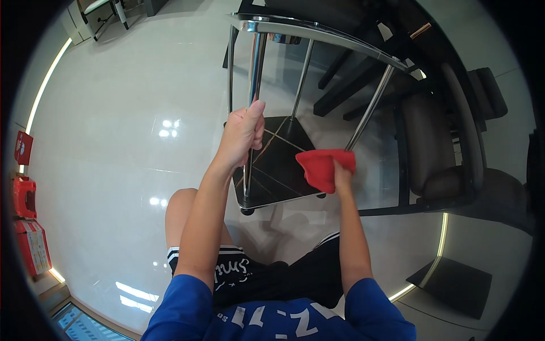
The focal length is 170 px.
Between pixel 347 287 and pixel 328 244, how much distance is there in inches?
12.37

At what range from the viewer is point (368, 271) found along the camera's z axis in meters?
0.337

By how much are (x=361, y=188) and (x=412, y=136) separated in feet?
1.549

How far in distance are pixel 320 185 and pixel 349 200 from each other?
105 mm

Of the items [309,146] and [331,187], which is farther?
[309,146]

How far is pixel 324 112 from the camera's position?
840 millimetres

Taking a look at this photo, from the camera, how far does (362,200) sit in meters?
0.899

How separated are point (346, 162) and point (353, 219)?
0.514 ft

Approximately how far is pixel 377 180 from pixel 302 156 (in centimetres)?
71.2

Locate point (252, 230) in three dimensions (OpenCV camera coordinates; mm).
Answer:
(-99, 240, 712)

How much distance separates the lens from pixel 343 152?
0.450 metres

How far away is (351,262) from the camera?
0.359 m

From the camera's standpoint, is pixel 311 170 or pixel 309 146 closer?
pixel 311 170

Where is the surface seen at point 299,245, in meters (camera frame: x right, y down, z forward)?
(0.111, 0.338, 0.771)

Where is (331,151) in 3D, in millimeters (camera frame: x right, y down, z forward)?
(155, -62, 469)

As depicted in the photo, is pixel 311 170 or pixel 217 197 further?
pixel 311 170

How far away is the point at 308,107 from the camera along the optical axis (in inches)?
34.78

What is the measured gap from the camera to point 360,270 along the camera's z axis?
33.6cm

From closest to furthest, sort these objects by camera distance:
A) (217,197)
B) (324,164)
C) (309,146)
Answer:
(217,197), (324,164), (309,146)

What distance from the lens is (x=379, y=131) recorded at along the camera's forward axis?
101.8 cm

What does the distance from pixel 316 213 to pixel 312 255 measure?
271mm

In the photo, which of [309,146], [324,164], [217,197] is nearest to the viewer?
[217,197]

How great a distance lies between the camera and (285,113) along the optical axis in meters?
0.837
